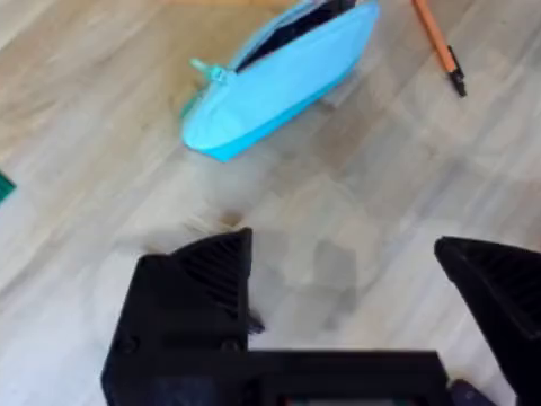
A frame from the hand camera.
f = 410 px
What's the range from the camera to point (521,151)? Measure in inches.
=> 19.7
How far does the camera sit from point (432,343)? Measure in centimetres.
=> 44.9
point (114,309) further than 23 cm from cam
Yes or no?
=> Yes.
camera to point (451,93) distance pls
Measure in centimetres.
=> 50.0
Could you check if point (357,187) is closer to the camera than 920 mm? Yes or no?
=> Yes.
